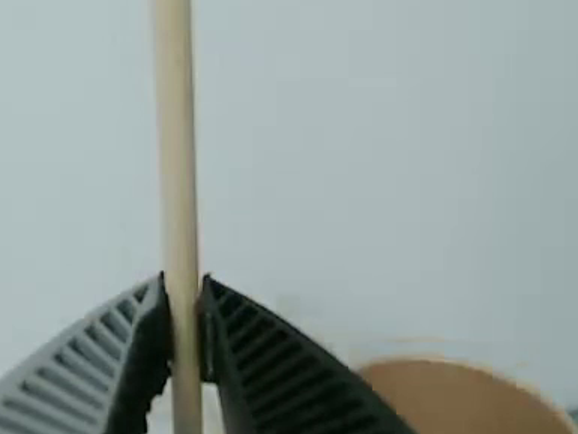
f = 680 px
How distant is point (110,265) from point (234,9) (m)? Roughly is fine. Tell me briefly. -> Somewhere around 0.16 m.
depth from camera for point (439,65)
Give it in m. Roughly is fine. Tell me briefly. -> Looks like 0.37 m.
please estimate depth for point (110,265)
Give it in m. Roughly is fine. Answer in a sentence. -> It's 0.38 m away.
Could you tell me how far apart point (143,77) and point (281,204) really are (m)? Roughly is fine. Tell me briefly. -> Roughly 0.11 m.
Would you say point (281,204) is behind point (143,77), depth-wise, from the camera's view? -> Yes.
